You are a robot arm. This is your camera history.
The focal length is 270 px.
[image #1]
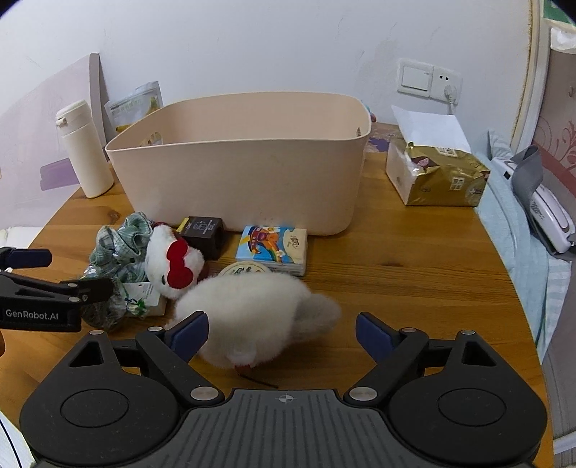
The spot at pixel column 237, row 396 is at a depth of 5.6 centimetres.
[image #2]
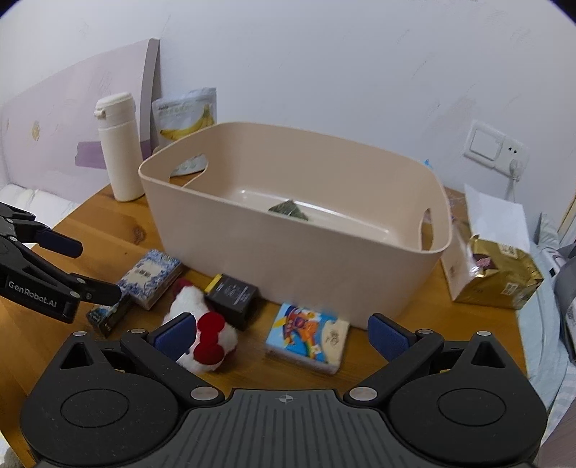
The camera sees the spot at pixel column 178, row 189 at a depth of 19.7 centimetres.
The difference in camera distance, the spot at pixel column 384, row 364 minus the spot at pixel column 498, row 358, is 16.1 centimetres.
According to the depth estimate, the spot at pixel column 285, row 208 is 33.7 centimetres from the camera.
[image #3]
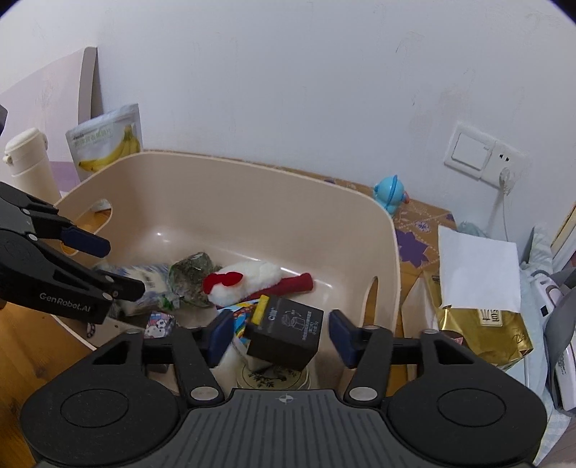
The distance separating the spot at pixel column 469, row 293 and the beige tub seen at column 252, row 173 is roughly 24.2 centimetres.
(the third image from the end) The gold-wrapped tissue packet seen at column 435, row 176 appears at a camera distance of 29.3 centimetres.
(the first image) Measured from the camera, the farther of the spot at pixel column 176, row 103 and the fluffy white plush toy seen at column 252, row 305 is the spot at pixel column 176, row 103.
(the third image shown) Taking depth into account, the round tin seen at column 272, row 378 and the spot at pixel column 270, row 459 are 13.7 centimetres apart.
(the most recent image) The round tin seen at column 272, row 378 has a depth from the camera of 16.7 centimetres.
